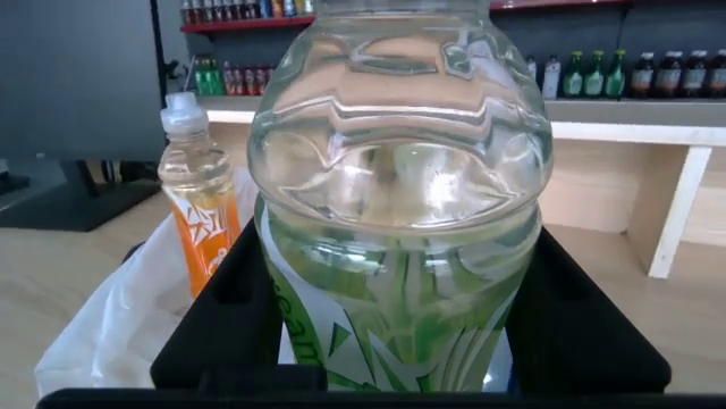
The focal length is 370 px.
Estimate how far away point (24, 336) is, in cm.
40.9
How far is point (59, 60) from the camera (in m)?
0.607
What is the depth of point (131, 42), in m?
0.586
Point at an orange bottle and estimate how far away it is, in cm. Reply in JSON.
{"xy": [195, 166], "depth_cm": 35.2}
